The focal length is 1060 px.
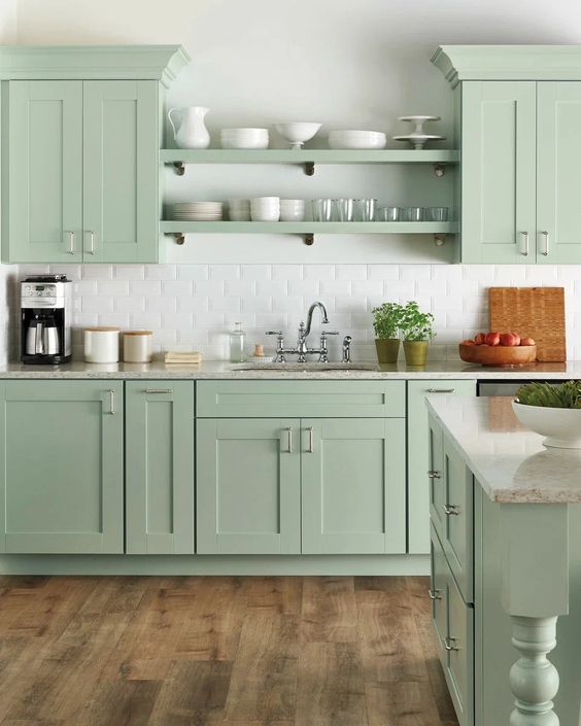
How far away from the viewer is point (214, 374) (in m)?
4.88

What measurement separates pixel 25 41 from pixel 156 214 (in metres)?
1.24

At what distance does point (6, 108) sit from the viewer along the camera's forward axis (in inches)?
201

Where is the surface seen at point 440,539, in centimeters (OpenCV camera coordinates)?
(50, 59, 354)

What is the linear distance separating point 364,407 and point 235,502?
75cm

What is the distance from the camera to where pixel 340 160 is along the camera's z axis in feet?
17.0

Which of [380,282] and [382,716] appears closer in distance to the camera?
[382,716]

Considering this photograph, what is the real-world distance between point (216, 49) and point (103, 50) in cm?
69

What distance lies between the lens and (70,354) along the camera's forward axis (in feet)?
18.0

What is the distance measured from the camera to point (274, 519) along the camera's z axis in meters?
4.94

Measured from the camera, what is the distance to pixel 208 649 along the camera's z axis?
13.3 feet

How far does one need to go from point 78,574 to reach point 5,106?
227 cm

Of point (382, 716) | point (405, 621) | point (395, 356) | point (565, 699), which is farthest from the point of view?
point (395, 356)

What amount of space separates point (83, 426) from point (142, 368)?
15.9 inches

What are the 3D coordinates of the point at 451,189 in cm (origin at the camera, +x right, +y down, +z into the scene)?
(83, -89, 543)

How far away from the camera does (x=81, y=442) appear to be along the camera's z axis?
493cm

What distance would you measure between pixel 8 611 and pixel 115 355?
142 centimetres

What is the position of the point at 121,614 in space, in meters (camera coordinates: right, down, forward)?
(-0.72, 1.06, 4.46)

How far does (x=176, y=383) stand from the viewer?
4895 mm

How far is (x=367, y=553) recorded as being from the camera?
16.2 ft

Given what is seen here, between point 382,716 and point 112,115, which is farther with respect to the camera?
point 112,115

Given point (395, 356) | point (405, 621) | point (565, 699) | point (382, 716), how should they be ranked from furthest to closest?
point (395, 356) → point (405, 621) → point (382, 716) → point (565, 699)

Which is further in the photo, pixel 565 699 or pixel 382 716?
pixel 382 716
